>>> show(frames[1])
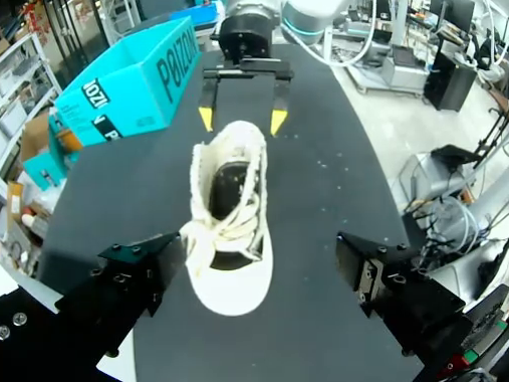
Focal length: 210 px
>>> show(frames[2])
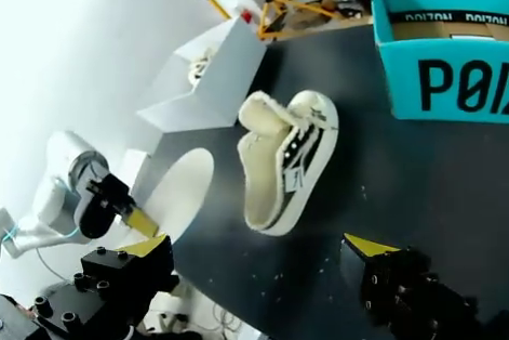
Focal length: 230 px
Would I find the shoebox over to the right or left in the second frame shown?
left

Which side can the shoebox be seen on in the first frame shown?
left

